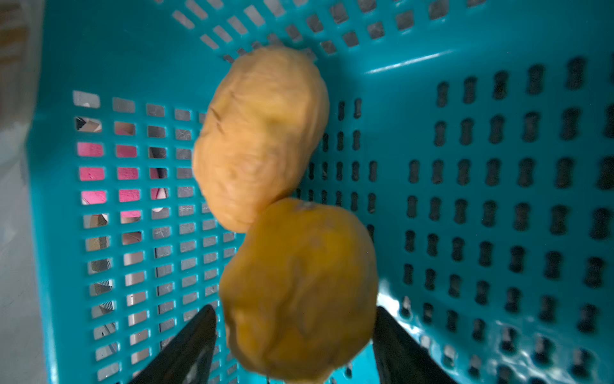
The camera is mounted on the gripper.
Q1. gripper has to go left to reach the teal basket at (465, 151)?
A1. no

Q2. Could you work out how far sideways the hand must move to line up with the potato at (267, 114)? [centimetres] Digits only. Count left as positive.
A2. 1.2

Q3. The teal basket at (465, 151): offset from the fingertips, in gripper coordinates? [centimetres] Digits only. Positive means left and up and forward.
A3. (-6.6, 6.4, 2.1)

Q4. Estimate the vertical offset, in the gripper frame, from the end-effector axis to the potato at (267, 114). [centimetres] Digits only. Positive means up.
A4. 7.6

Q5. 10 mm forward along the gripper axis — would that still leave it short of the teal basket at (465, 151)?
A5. yes

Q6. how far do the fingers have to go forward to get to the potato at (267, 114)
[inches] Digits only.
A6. 1.0

